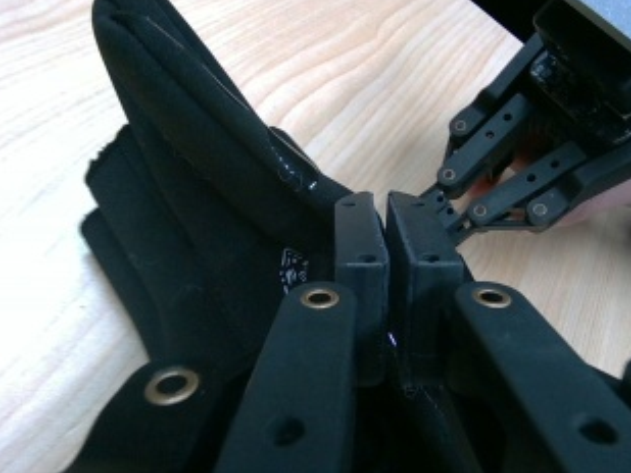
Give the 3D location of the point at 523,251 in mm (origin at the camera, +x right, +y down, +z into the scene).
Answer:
(118, 9, 242)

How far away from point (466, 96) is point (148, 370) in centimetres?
30.0

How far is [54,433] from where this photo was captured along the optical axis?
0.13 metres

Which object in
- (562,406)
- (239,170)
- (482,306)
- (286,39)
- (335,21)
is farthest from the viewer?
(335,21)

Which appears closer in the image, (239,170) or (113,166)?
(239,170)

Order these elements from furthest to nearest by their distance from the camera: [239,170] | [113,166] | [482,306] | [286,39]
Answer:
[286,39], [113,166], [239,170], [482,306]

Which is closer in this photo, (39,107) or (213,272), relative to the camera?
(213,272)

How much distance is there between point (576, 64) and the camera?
145 millimetres

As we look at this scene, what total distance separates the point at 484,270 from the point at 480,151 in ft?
0.23

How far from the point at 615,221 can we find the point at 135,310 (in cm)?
30.6

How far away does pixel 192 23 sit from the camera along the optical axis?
24.4 centimetres

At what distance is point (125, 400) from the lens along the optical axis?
0.06 meters

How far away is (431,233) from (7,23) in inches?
8.36

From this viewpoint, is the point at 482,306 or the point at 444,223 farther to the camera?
the point at 444,223

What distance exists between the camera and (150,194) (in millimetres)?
168

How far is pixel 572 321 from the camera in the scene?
0.23 meters

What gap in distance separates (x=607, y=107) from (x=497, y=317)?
0.14 meters

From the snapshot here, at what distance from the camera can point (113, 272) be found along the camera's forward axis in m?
0.15

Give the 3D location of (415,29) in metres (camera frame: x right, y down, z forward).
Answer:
(0.076, -0.157, 0.328)

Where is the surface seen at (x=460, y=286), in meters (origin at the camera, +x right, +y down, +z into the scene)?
(0.026, 0.009, 0.078)

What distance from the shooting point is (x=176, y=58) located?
0.12 meters

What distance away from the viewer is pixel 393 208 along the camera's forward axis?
10.7 cm

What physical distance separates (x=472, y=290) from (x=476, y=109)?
13.4cm
